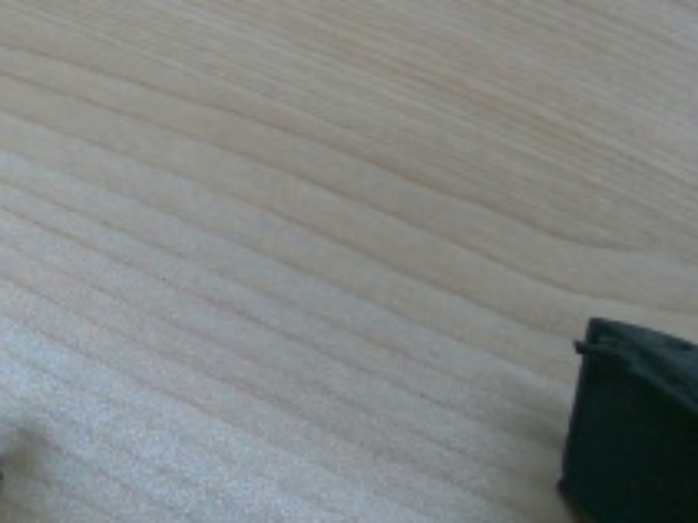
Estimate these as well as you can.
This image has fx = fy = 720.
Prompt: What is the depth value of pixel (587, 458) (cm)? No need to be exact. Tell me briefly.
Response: Approximately 9 centimeters.

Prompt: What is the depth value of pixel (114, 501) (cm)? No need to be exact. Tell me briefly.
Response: Approximately 10 centimeters.

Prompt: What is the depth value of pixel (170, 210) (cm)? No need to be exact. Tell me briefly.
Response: Approximately 12 centimeters.

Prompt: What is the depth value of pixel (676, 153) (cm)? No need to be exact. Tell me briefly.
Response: Approximately 14 centimeters.

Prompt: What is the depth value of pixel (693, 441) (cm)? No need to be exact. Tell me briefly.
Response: Approximately 7 centimeters.

